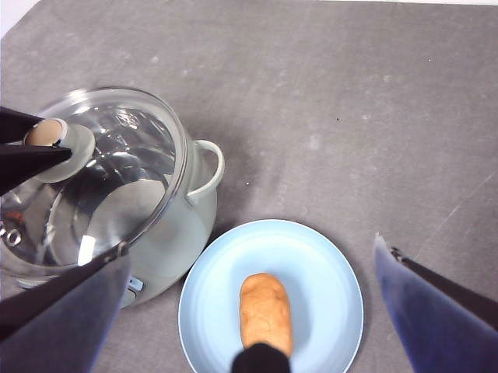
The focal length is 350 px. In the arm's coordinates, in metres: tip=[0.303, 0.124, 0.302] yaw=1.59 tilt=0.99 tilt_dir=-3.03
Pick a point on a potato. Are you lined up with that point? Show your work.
Potato: pixel (264, 310)
Where the gripper would land if lowered vertically: (292, 368)
Gap right in the image ≈ -0.021 m
Gap up in the image ≈ 0.042 m
Image right, in the arm's axes = (cos(yaw), sin(yaw)) = (cos(1.59), sin(1.59)) = (-0.019, 1.000)
Image up, in the arm's axes = (-sin(yaw), cos(yaw)) = (-1.000, -0.019)
Move = gap right · image right + gap up · image up = -0.021 · (-0.019, 1.000) + 0.042 · (-1.000, -0.019) = (-0.042, -0.022) m
Goal = tip + move = (0.303, 0.124) + (-0.042, -0.022) = (0.261, 0.102) m
Length of the move = √((-0.042)² + (-0.022)²) = 0.047 m
Lined up (within 0.02 m)? 0.047 ≥ 0.02, so no
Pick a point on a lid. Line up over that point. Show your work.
Lid: pixel (102, 187)
Where the gripper would land if lowered vertically: (292, 368)
Gap right in the image ≈ -0.250 m
Gap up in the image ≈ 0.225 m
Image right, in the arm's axes = (cos(yaw), sin(yaw)) = (cos(1.59), sin(1.59)) = (-0.019, 1.000)
Image up, in the arm's axes = (-sin(yaw), cos(yaw)) = (-1.000, -0.019)
Move = gap right · image right + gap up · image up = -0.250 · (-0.019, 1.000) + 0.225 · (-1.000, -0.019) = (-0.220, -0.254) m
Goal = tip + move = (0.303, 0.124) + (-0.220, -0.254) = (0.083, -0.130) m
Length of the move = √((-0.220)² + (-0.254)²) = 0.336 m
Lined up before moving (within 0.02 m)? 0.336 ≥ 0.02, so no
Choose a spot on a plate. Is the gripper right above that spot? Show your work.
Plate: pixel (311, 265)
Where the gripper would land if lowered vertically: (292, 368)
Gap right in the image ≈ 0.029 m
Gap up in the image ≈ 0.106 m
Image right, in the arm's axes = (cos(yaw), sin(yaw)) = (cos(1.59), sin(1.59)) = (-0.019, 1.000)
Image up, in the arm's axes = (-sin(yaw), cos(yaw)) = (-1.000, -0.019)
Move = gap right · image right + gap up · image up = 0.029 · (-0.019, 1.000) + 0.106 · (-1.000, -0.019) = (-0.107, 0.027) m
Goal = tip + move = (0.303, 0.124) + (-0.107, 0.027) = (0.196, 0.151) m
Length of the move = √((-0.107)² + 0.027²) = 0.110 m
Lined up (within 0.02 m)? 0.110 ≥ 0.02, so no
